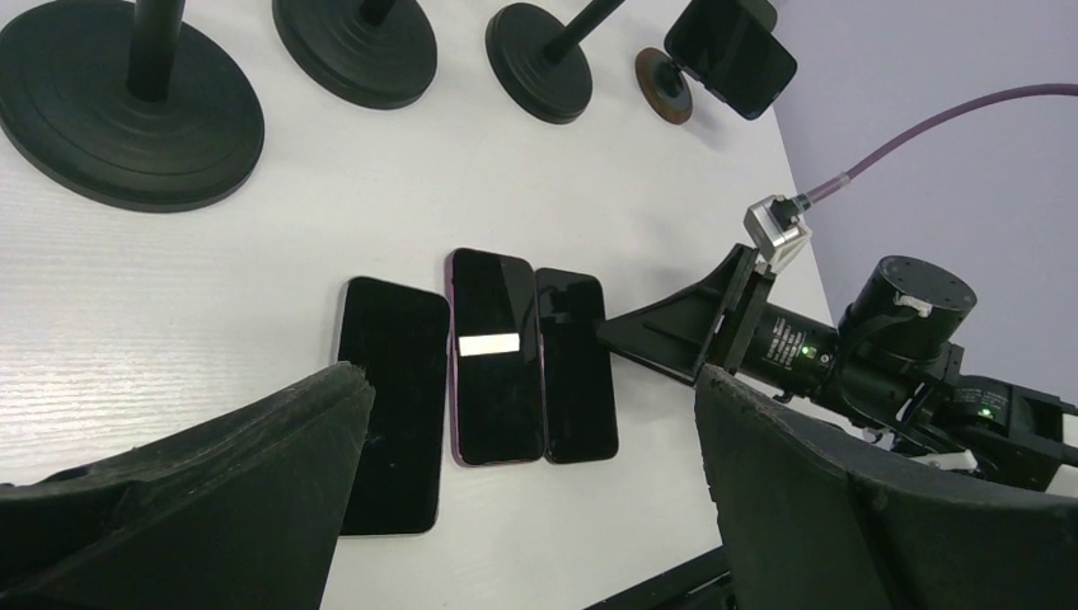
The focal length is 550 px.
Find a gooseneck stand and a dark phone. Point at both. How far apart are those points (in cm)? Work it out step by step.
Gooseneck stand: pixel (361, 45), depth ≈ 36.4 cm
Dark phone: pixel (577, 380), depth ≈ 41.8 cm
Gap in the image plane ≈ 27.2 cm
Depth gap = 41.8 - 36.4 = 5.4 cm
Straight-line distance = √(gap in the image plane² + depth gap²) = √(27.2² + 5.4²) = 27.7 cm
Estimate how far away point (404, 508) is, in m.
0.31
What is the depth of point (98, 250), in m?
0.26
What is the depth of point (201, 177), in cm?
28.2
